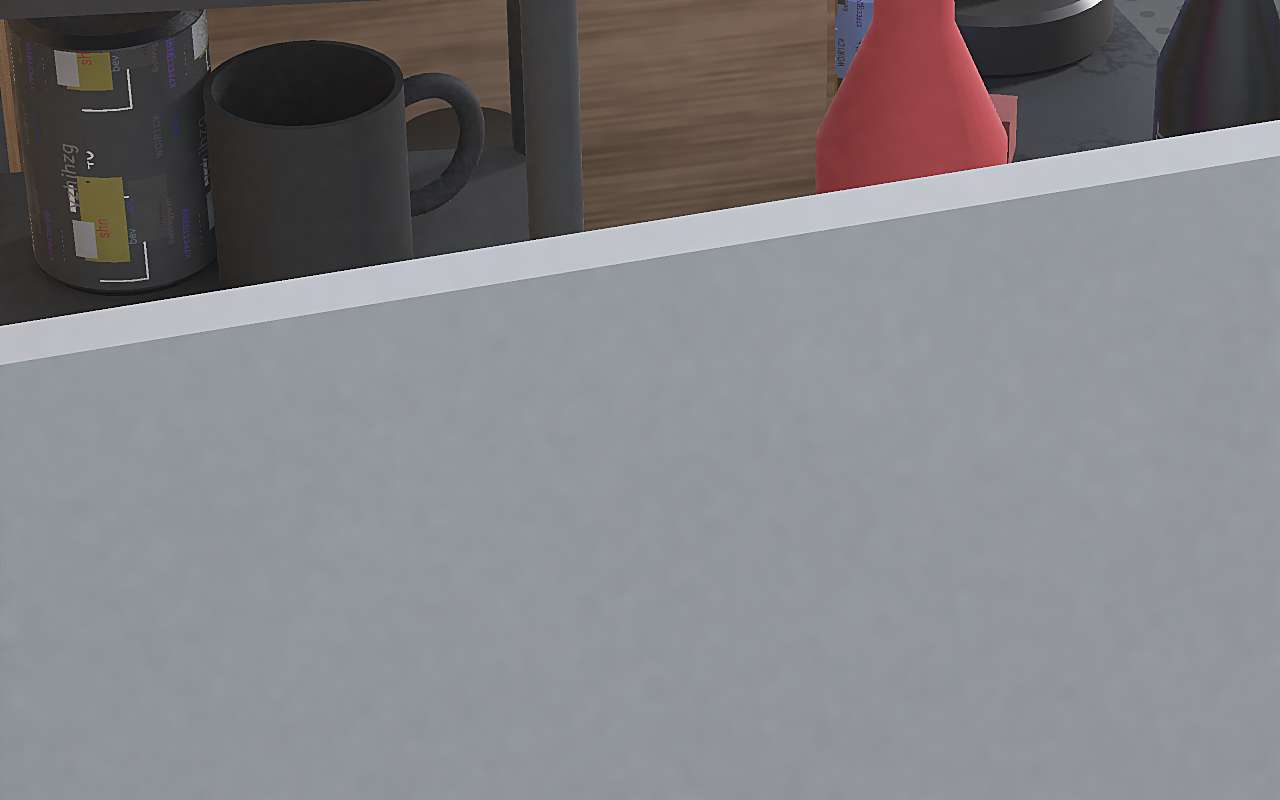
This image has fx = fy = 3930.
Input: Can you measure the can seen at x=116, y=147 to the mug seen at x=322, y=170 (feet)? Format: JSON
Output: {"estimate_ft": 0.3}
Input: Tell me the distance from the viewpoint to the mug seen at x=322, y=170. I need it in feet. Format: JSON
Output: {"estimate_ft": 4.8}
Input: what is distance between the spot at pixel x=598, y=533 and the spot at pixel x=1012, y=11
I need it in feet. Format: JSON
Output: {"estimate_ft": 3.2}
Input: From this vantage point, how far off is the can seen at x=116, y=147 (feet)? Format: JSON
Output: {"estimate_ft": 4.8}
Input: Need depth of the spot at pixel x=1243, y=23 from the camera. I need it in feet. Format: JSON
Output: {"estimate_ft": 5.5}
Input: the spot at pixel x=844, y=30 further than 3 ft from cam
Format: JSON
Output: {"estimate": true}
